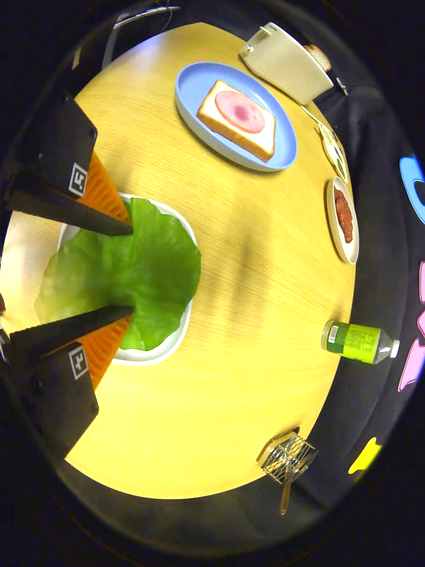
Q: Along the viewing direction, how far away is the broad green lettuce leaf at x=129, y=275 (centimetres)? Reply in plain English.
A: The broad green lettuce leaf at x=129, y=275 sits 14.1 cm from the camera.
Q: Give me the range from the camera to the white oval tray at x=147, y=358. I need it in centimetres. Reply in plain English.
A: Relative to the camera, the white oval tray at x=147, y=358 sits at a depth of 16.2 cm.
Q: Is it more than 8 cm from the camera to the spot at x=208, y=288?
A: yes
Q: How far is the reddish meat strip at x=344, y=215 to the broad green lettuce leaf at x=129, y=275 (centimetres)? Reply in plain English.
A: Straight-line distance, the reddish meat strip at x=344, y=215 to the broad green lettuce leaf at x=129, y=275: 48.6 cm.
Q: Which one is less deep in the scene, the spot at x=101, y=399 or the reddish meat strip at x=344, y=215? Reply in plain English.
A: Checking the spot at x=101, y=399 against the reddish meat strip at x=344, y=215, the one with less depth is the spot at x=101, y=399.
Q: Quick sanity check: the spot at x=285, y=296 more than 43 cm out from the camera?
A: no
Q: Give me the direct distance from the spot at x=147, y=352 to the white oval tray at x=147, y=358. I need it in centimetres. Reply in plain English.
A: The spot at x=147, y=352 and the white oval tray at x=147, y=358 are 0.5 cm apart.
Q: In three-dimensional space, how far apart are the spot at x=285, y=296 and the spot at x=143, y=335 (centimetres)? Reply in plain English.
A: A string stretched from the spot at x=285, y=296 to the spot at x=143, y=335 would measure 21.5 cm.
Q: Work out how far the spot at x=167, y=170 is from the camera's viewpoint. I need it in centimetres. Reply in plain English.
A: Measured from the camera, the spot at x=167, y=170 is 17.5 cm away.
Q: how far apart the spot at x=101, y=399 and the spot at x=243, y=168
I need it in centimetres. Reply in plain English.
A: As the crow flies, the spot at x=101, y=399 to the spot at x=243, y=168 is 33.9 cm.
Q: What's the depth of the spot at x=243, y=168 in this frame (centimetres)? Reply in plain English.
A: The estimated depth of the spot at x=243, y=168 from the camera is 21.9 cm.
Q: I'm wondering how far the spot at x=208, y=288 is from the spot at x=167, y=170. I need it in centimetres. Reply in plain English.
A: The distance of the spot at x=167, y=170 from the spot at x=208, y=288 is about 13.4 cm.
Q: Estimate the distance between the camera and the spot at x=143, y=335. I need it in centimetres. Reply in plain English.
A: The spot at x=143, y=335 appears at a camera distance of 14.9 cm.
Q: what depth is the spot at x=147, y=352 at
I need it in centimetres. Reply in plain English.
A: The distance from the camera to the spot at x=147, y=352 is 16.4 cm.
